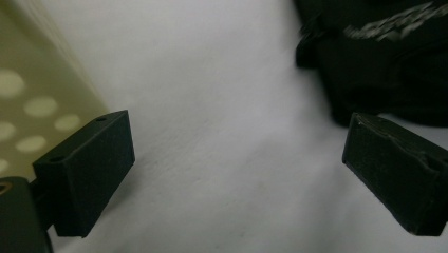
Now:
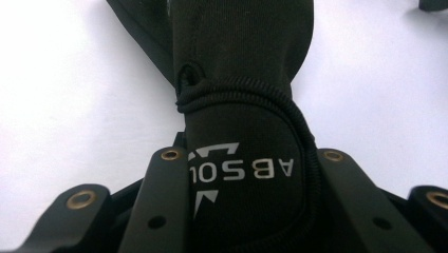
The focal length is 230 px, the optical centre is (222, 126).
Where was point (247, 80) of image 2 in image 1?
out of view
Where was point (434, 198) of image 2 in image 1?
on the gripper
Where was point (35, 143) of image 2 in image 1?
[202, 20]
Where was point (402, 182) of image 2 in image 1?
out of view
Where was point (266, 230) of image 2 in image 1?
out of view
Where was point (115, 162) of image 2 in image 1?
[266, 41]
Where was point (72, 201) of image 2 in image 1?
on the gripper
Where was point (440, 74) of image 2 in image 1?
out of view
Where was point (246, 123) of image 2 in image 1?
out of view
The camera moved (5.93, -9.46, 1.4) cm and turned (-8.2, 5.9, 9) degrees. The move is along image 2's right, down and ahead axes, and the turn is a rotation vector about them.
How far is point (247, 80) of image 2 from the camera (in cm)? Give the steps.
In image 1: out of view, so can't triangulate
Depth ≈ 7.4 cm
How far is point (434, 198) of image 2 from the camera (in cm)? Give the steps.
In image 1: it moves with the camera, so can't triangulate
Depth ≈ 6.3 cm
